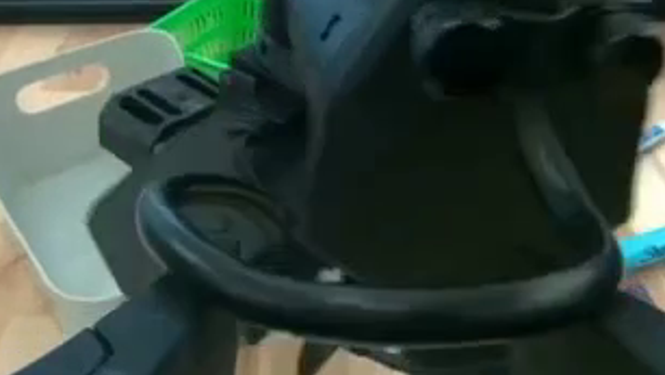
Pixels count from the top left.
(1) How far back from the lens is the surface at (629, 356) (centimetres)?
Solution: Around 7.3 centimetres
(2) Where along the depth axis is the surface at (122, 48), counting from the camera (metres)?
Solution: Around 0.429 metres
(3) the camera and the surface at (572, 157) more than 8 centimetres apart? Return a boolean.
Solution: True
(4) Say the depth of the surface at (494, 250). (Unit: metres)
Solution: Around 0.129 metres
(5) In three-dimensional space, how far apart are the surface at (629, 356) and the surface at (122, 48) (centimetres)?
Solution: Around 40.5 centimetres
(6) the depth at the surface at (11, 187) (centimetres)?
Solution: Around 42.7 centimetres
